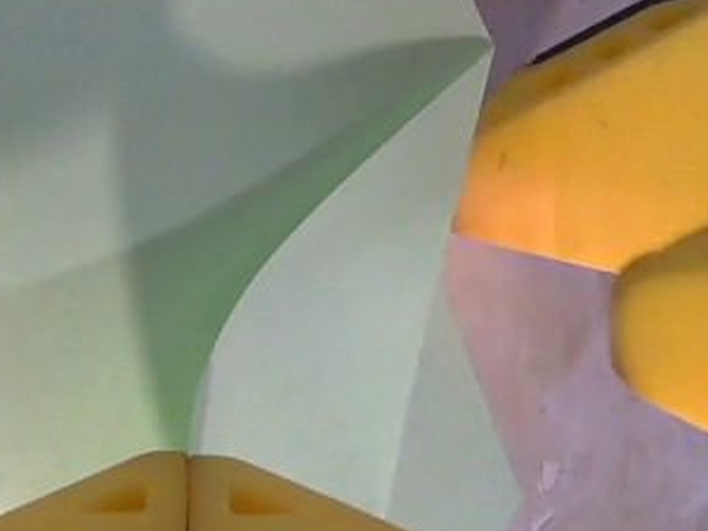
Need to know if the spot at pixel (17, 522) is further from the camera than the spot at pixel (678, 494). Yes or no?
No
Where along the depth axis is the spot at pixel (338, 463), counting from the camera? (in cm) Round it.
16 centimetres
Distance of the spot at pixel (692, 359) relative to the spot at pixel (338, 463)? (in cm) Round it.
7 centimetres
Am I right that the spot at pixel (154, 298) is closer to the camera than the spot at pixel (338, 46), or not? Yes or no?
Yes
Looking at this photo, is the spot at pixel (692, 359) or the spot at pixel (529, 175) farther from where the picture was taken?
The spot at pixel (529, 175)
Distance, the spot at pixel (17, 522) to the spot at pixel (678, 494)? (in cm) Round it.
23 centimetres
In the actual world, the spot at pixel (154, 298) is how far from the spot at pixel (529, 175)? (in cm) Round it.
7 centimetres
